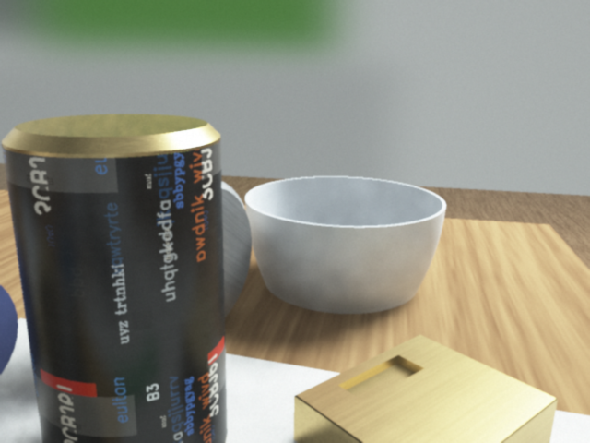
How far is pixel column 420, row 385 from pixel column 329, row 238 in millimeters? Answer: Approximately 102mm
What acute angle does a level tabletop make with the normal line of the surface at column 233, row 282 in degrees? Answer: Approximately 0°
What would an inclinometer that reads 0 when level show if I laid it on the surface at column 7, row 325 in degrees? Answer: Approximately 90°
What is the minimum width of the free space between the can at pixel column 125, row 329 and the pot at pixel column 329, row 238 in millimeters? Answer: Approximately 93mm
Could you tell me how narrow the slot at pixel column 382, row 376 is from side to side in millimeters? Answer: Approximately 14mm
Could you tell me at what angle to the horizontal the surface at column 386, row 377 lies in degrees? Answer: Approximately 0°
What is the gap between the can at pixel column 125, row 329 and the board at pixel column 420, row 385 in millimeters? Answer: Approximately 25mm
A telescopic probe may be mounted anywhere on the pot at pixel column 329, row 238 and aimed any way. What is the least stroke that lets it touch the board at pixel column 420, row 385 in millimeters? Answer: Approximately 56mm
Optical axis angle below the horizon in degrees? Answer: Approximately 17°
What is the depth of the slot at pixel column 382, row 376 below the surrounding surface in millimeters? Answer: Approximately 4mm
